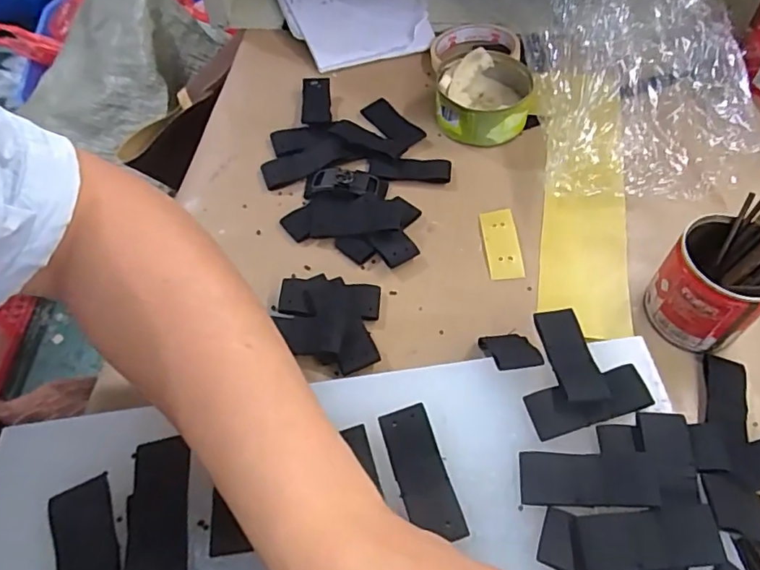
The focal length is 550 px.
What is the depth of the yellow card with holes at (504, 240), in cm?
40.8
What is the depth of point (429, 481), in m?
0.277
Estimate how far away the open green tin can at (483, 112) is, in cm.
48.6
